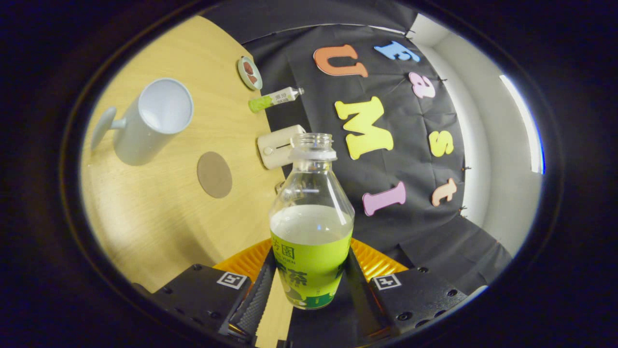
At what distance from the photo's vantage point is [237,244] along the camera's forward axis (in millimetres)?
274

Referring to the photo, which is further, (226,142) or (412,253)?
(412,253)

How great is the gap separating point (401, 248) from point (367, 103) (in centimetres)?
103.7

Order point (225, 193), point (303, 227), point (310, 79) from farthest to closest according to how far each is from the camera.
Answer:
point (310, 79)
point (225, 193)
point (303, 227)

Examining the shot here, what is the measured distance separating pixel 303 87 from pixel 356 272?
84.3 centimetres

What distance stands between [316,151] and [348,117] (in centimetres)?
71.4

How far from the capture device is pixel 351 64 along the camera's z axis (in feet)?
2.092

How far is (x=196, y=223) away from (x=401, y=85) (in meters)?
1.111

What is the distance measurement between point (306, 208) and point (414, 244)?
1096mm

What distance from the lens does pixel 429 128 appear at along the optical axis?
0.700m

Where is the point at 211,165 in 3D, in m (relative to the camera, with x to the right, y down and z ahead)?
(-0.210, -0.027, 0.269)

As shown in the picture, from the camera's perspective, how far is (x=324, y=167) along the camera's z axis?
0.326 feet

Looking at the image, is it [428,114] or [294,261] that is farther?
[428,114]

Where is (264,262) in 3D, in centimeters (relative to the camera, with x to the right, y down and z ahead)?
(-3.5, 7.0, 9.2)

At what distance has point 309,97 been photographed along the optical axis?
68.5 centimetres

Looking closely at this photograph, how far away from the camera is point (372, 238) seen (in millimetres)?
846

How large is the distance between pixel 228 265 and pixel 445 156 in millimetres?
1165

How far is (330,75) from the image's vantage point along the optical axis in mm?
655

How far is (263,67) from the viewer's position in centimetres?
61.5

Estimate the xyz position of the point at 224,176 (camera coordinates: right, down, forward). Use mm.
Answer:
(-200, -3, 309)

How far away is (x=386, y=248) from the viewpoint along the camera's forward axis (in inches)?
33.82

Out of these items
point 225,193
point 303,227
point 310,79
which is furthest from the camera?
point 310,79

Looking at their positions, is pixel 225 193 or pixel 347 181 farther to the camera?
pixel 347 181
